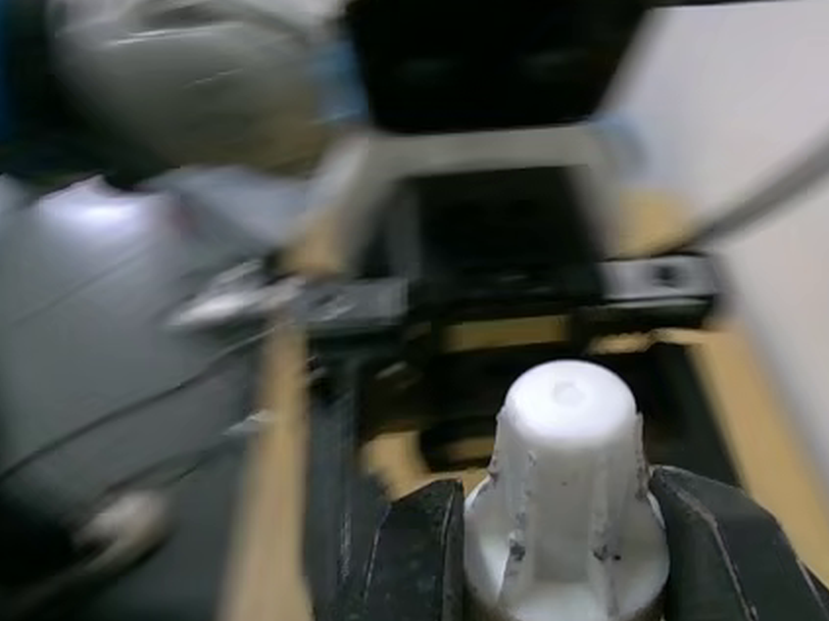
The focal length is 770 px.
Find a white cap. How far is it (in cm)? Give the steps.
Pixel: (565, 547)
Edges: (467, 537), (663, 537)
Size in pixels = 663 − 467 = 196 px
Actual size ≈ 2.3 cm
Distance from the camera = focal length × actual size / size in pixels = 770 × 2.3 / 196 = 9.0 cm
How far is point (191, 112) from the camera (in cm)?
20.7
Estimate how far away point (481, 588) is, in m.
0.087
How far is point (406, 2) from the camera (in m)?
0.103
